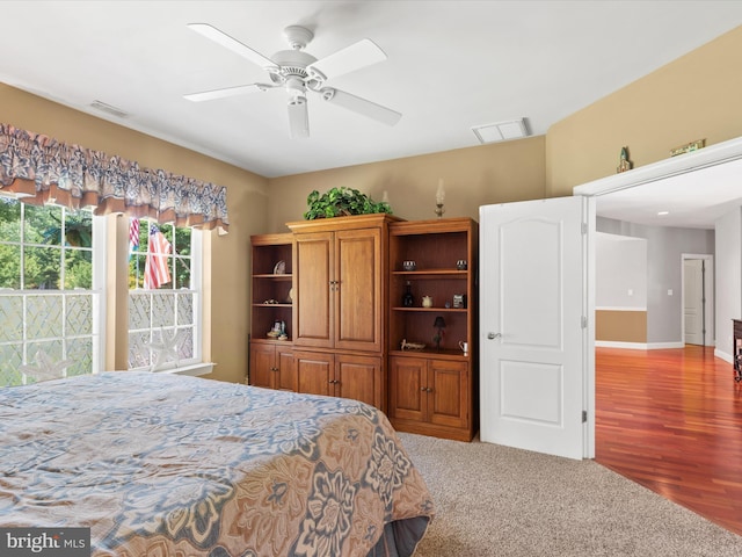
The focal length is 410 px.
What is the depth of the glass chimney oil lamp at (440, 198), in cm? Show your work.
Endpoints: (441, 179), (439, 217)
Real size ≈ 37.5 cm
Size in the image = √((441 − 439)² + (217 − 179)²) = 38 px
Depth = focal length × real size ÷ size in the image = 410 × 37.5 ÷ 38 = 404.6 cm
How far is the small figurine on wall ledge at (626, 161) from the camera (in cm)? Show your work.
Endpoints: (624, 146), (624, 172)
Real size ≈ 18.1 cm
Size in the image = 172 − 146 = 26 px
Depth = focal length × real size ÷ size in the image = 410 × 18.1 ÷ 26 = 285.4 cm
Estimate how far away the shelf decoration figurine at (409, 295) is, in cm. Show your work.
Endpoints: (408, 280), (408, 307)
Real size ≈ 26.8 cm
Size in the image = 307 − 280 = 27 px
Depth = focal length × real size ÷ size in the image = 410 × 26.8 ÷ 27 = 407.0 cm
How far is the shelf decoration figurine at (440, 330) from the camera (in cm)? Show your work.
Endpoints: (440, 315), (436, 349)
Real size ≈ 33.8 cm
Size in the image = √((440 − 436)² + (349 − 315)²) = 34 px
Depth = focal length × real size ÷ size in the image = 410 × 33.8 ÷ 34 = 407.6 cm
